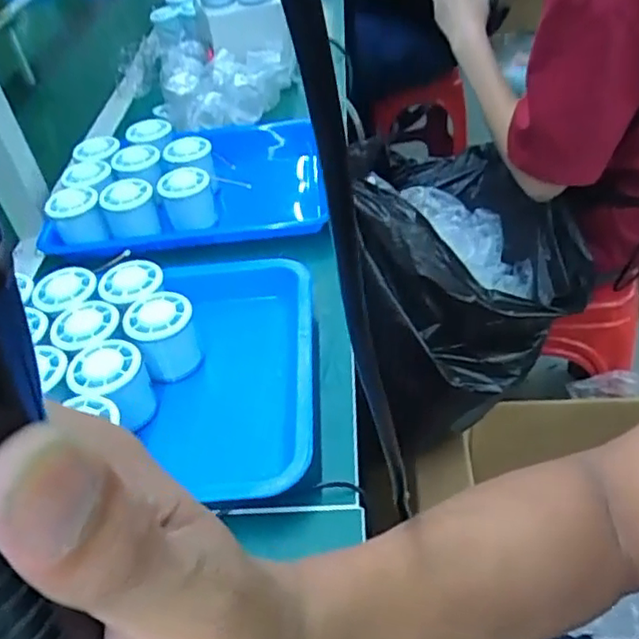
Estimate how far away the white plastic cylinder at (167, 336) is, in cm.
54.9
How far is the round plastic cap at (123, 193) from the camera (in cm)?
68.9
